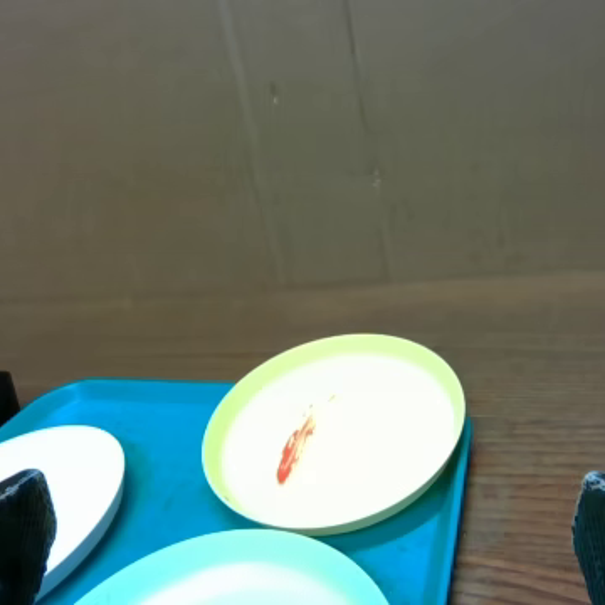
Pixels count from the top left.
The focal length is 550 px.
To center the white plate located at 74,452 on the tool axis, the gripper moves 0.192 m to the left and 0.221 m down.
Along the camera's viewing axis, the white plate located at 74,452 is 0.436 m out.
